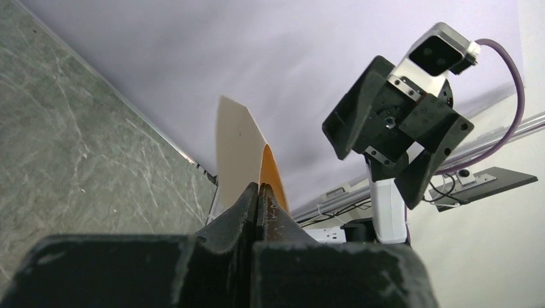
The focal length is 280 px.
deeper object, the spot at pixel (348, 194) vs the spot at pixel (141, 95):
the spot at pixel (348, 194)
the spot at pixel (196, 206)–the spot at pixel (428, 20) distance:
71.9 centimetres
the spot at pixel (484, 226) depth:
133.4 centimetres
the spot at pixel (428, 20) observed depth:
62.8 centimetres
